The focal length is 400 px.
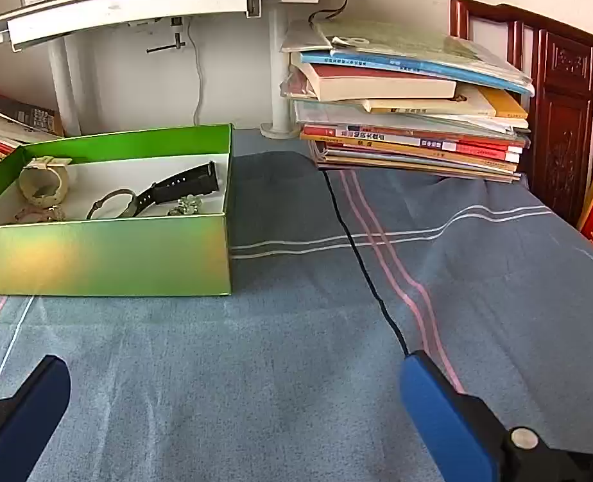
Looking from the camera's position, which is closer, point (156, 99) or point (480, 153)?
point (480, 153)

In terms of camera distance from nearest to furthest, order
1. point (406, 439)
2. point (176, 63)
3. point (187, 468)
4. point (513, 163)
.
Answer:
point (187, 468) → point (406, 439) → point (513, 163) → point (176, 63)

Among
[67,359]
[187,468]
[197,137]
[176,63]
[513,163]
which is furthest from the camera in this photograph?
[176,63]

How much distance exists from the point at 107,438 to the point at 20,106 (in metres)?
0.600

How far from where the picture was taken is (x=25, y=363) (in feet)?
0.731

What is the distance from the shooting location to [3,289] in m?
0.270

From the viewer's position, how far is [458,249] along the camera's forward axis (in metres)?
0.352

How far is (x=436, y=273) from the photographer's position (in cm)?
32.2

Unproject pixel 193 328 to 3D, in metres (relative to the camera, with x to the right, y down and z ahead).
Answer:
(-0.072, 0.062, 0.269)

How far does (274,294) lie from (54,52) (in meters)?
0.502

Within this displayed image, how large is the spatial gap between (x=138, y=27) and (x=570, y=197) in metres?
0.976

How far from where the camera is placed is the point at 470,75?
398mm

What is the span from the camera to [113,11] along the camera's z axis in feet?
0.958

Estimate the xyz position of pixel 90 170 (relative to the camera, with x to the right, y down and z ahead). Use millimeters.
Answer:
(-241, -85, 415)

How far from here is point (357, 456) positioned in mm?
195

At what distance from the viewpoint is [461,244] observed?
1.172 feet

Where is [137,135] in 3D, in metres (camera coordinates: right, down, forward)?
(-0.178, -0.121, 0.410)

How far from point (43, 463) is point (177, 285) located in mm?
162

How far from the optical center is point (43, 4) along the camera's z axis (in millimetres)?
274

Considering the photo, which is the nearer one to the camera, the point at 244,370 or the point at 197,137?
the point at 244,370

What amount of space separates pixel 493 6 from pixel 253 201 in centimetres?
60.8

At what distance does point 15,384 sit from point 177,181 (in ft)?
0.902

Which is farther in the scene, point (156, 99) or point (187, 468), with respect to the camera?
point (156, 99)
